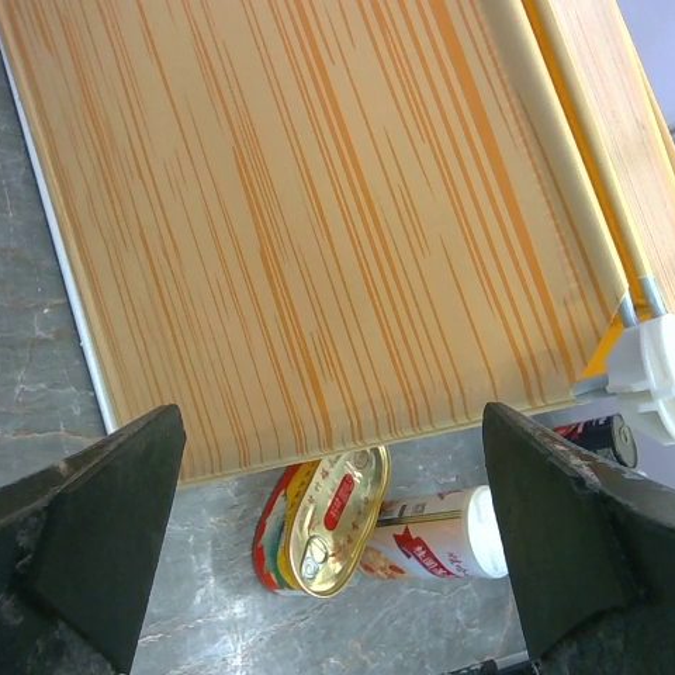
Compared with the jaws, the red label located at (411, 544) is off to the right.
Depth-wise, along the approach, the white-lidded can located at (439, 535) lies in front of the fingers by 0.064 metres.
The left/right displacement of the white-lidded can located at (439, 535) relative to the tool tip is 0.079 metres to the right.
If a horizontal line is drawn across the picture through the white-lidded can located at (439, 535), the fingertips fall above it.
